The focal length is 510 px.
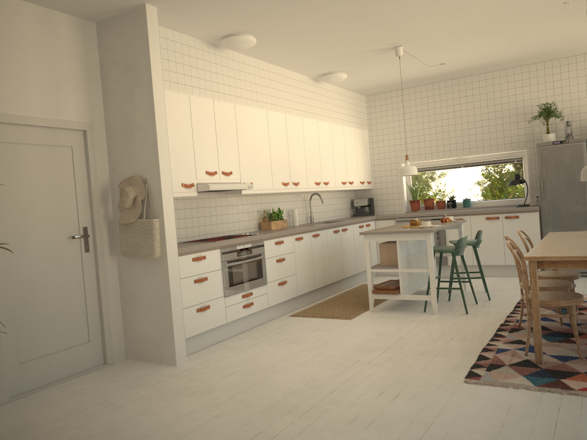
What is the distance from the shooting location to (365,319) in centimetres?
515

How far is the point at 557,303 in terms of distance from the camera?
3.48 m

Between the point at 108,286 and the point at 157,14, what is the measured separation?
2.29 m

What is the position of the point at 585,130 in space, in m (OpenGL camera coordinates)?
(3.89, 1.14, -6.78)

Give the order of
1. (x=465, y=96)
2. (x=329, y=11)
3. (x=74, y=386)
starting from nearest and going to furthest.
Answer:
(x=74, y=386), (x=329, y=11), (x=465, y=96)

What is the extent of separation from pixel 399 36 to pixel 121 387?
427 centimetres

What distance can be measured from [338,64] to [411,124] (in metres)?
2.20

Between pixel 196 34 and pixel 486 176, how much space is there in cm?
489

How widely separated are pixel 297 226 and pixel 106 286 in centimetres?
291

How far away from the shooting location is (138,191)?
4.13 metres

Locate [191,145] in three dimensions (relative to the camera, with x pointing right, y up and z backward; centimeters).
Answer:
(-96, 67, -478)

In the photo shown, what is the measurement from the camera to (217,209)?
18.2ft

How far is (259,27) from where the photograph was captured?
4754 millimetres

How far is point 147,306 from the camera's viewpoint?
4.23 meters

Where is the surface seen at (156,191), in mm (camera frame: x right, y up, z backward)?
(-1097, 202, -4080)

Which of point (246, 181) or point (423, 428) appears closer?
point (423, 428)

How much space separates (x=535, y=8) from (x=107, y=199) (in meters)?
4.34

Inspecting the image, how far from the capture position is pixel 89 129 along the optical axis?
4.22m

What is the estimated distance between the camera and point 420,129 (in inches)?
313

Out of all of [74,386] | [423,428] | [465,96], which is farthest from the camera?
[465,96]

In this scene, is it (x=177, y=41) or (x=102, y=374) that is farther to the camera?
(x=177, y=41)

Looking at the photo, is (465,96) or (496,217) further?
(465,96)

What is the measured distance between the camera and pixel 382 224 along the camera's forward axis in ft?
25.5
